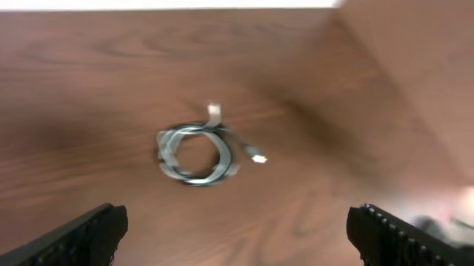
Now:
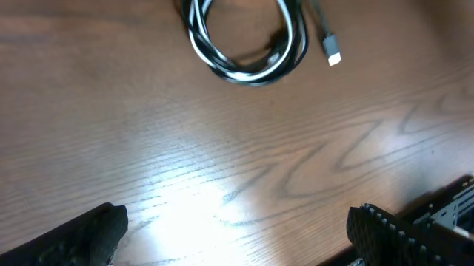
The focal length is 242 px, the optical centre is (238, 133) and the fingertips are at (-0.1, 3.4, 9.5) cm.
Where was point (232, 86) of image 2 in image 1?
[195, 190]
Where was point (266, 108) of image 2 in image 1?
[224, 200]
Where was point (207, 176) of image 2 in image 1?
[194, 260]
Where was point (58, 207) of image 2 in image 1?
out of view
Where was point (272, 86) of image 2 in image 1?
[223, 184]
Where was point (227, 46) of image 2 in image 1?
[187, 167]
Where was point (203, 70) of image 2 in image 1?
[175, 184]
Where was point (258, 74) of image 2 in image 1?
[211, 178]
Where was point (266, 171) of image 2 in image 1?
[239, 247]
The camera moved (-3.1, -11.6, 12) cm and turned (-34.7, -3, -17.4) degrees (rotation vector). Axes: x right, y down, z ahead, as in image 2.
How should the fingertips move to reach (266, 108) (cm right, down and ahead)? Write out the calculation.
In image 1: (224, 200)
Lens distortion: small
With the camera's turn undone = (224, 200) rotated by (34.7, 3, 17.4) degrees = (240, 45)
Parallax in y = 45 - 108 = -63 px
Pixels from centre = 45 - 133 = -88 px
Depth = (focal length · move down - pixels from centre · move ahead) / parallax = (242 · (-11.6) - (-88) · 12) / (-63) = (-2807.2 - (-1056)) / (-63) = -1751.2 / (-63) = 27.8 cm
Right of the camera = (x - centre x) · depth / focal length = (266 - 238) · 27.8 / 242 = 3.2 cm
Down from the camera = (y - centre y) · depth / focal length = (108 - 133) · 27.8 / 242 = -2.9 cm
Offset = (right, down, depth) - fingertips = (3.2, -2.9, 27.8) - (-0.1, 3.4, 9.5) = (3.3, -6.3, 18.3) cm
Between the fingers? no
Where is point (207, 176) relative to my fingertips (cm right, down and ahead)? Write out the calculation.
In image 1: (194, 260)
Lens distortion: small
With the camera's turn undone = (194, 260) rotated by (34.7, 3, 17.4) degrees = (200, 90)
Parallax in y = 90 - 176 = -86 px
Pixels from centre = 90 - 133 = -43 px
Depth = (focal length · move down - pixels from centre · move ahead) / parallax = (242 · (-11.6) - (-43) · 12) / (-86) = (-2807.2 - (-516)) / (-86) = -2291.2 / (-86) = 26.6 cm
Right of the camera = (x - centre x) · depth / focal length = (207 - 238) · 26.6 / 242 = -3.4 cm
Down from the camera = (y - centre y) · depth / focal length = (176 - 133) · 26.6 / 242 = 4.7 cm
Offset = (right, down, depth) - fingertips = (-3.4, 4.7, 26.6) - (-0.1, 3.4, 9.5) = (-3.3, 1.3, 17.1) cm
Between the fingers? no
